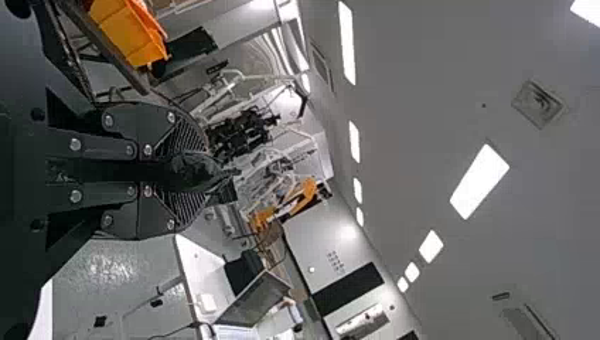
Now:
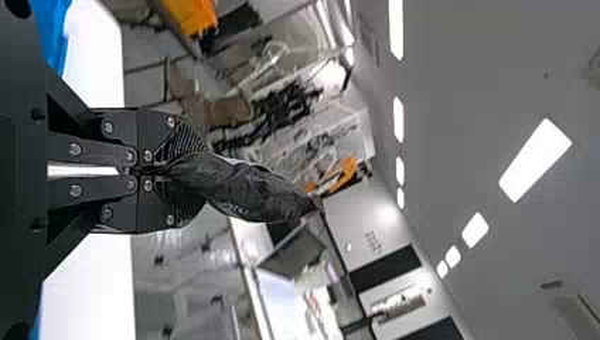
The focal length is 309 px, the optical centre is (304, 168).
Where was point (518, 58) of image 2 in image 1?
[459, 89]
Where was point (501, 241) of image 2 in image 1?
[455, 256]
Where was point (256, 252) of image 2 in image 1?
[214, 306]
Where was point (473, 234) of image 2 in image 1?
[429, 250]
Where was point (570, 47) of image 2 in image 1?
[502, 81]
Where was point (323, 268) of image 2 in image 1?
[286, 310]
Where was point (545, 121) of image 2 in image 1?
[485, 146]
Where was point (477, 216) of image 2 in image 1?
[432, 233]
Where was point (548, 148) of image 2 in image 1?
[489, 171]
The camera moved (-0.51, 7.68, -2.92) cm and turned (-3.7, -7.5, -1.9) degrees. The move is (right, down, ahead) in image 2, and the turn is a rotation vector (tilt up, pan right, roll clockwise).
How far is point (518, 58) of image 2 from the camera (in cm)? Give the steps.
Match in image 1: (459, 89)
Lens distortion: small
Without the rotation = (459, 89) rotated by (3.7, 7.5, 1.9) degrees = (521, 66)
Parallax in y = 66 - 58 = 8 px, too small to triangulate
Depth: about 239.2 cm
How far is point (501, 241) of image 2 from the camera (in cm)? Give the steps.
Match in image 1: (455, 256)
Lens distortion: small
Without the rotation = (455, 256) rotated by (3.7, 7.5, 1.9) degrees = (503, 246)
Parallax in y = 246 - 241 = 5 px, too small to triangulate
Depth: about 410.1 cm
